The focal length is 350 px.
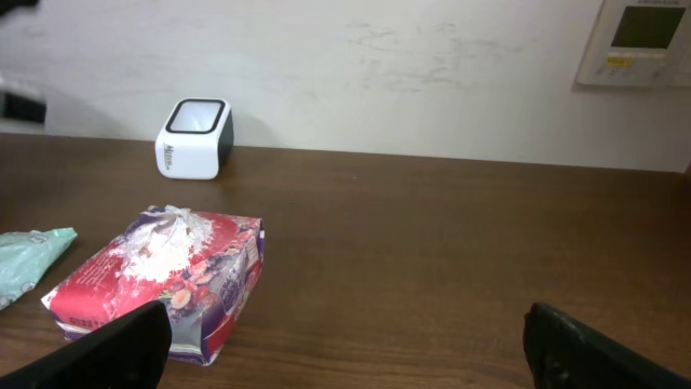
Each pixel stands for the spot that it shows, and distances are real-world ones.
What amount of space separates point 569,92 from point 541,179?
5.64 inches

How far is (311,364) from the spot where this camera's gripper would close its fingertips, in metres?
0.199

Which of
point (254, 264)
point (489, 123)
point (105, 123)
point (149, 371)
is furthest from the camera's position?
point (105, 123)

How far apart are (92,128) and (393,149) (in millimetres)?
554

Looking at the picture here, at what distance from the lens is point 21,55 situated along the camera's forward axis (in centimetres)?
58.5

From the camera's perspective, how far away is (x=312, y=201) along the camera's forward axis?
47.8 centimetres

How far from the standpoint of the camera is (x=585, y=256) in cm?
39.7

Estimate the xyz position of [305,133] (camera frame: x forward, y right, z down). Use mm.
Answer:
(617, -66, -105)

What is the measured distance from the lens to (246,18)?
1.747ft

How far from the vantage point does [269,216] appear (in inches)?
17.40

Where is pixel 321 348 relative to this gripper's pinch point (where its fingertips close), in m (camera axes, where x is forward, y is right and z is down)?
(0.185, -0.017, 0.089)

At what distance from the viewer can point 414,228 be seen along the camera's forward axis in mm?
430

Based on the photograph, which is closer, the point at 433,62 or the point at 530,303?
the point at 530,303

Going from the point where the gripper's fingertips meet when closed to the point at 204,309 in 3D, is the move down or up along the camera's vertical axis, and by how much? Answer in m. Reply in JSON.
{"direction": "down", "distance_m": 0.046}

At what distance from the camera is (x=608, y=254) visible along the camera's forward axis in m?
0.401

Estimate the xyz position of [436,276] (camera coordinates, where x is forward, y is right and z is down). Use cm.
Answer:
(35.8, 9.6, 8.5)

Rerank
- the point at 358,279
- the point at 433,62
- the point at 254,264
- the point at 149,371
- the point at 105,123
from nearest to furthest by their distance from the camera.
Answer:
1. the point at 149,371
2. the point at 254,264
3. the point at 358,279
4. the point at 433,62
5. the point at 105,123

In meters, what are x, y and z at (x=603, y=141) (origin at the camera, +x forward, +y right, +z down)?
(0.583, 0.438, -0.088)

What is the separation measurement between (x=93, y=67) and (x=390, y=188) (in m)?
0.536

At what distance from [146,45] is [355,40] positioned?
0.339m

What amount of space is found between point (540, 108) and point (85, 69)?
760 millimetres

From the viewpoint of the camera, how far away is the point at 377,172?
562mm

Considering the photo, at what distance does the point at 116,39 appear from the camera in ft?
1.840

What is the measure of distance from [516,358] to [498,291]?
0.075m

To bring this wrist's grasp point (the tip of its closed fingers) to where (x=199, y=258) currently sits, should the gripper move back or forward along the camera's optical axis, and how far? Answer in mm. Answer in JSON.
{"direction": "forward", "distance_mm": 182}

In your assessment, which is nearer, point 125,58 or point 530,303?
point 530,303

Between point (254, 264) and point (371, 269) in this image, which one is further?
point (371, 269)
